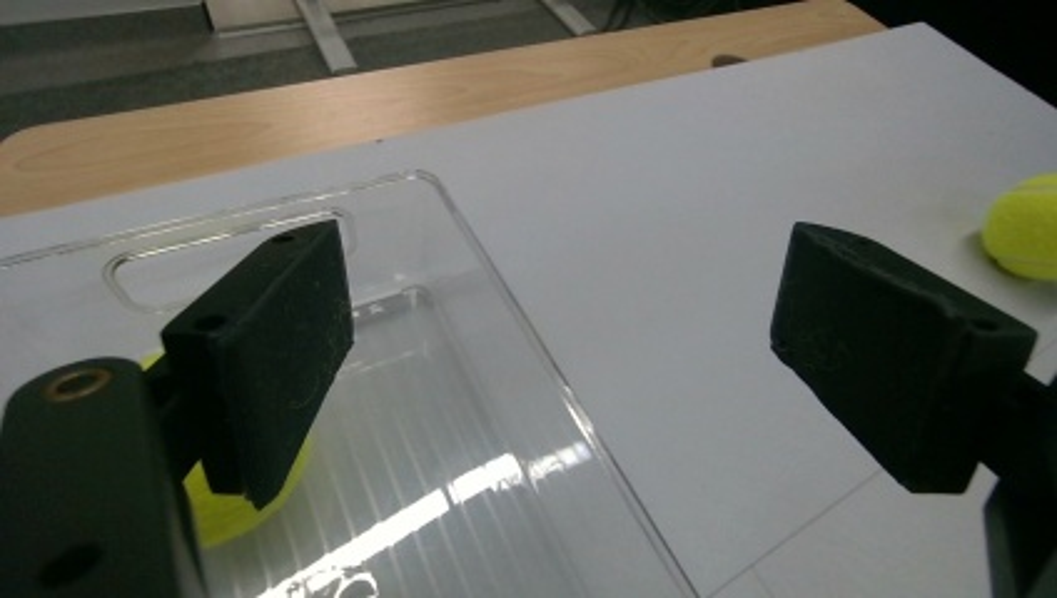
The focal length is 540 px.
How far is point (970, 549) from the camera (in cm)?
24.0
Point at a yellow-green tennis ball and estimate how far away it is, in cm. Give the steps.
Pixel: (1023, 218)
Edges: (1019, 185), (1019, 275)
Apparent size = 275 - 185 = 90 px
Actual size ≈ 5.6 cm
Distance from the camera = focal length × actual size / apparent size = 540 × 5.6 / 90 = 33.6 cm
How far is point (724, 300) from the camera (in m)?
0.301
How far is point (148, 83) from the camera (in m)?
1.344
